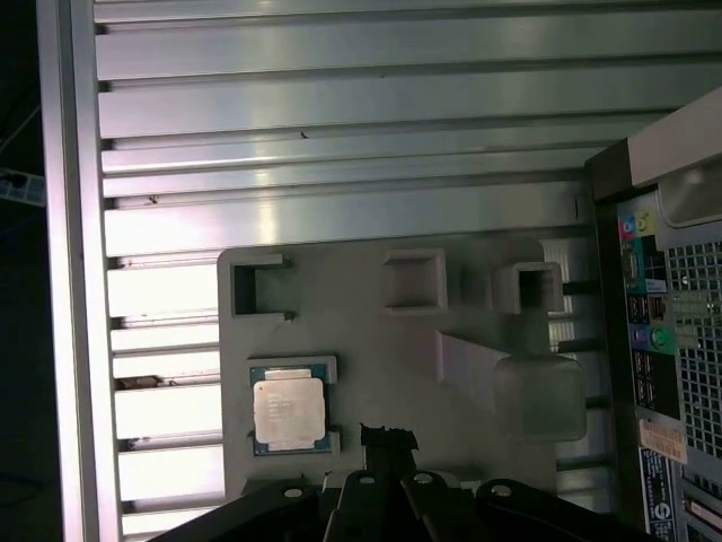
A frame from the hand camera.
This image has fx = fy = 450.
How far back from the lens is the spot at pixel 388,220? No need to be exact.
about 30 centimetres

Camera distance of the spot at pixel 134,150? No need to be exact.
about 30 centimetres

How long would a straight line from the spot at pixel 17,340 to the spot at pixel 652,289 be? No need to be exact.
about 129 centimetres

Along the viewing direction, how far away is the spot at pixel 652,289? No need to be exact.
about 26 centimetres

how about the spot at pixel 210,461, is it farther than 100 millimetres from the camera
yes

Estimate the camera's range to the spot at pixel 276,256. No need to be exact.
about 25 centimetres

